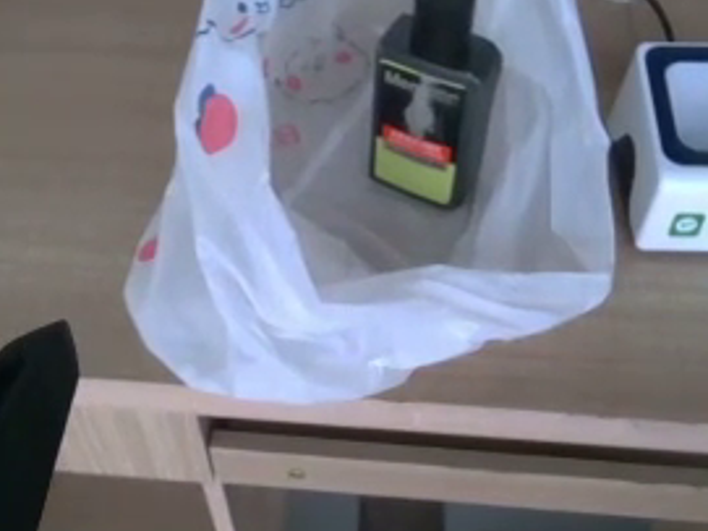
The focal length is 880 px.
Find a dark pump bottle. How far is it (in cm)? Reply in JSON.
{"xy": [440, 64], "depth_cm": 45.4}
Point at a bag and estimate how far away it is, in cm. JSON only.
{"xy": [317, 286], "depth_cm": 36.3}
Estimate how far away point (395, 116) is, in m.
0.49
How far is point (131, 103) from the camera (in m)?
0.59
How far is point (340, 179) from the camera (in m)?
0.55
